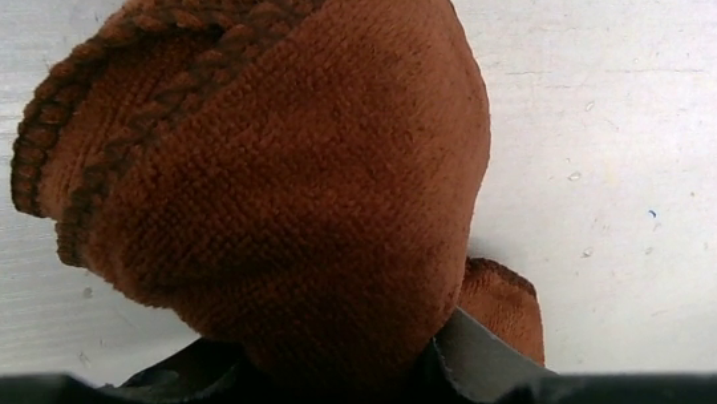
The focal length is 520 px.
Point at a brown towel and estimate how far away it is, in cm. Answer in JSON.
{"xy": [260, 149], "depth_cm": 7.3}
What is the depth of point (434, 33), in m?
0.085
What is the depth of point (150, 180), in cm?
7.1
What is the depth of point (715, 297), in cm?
23.7
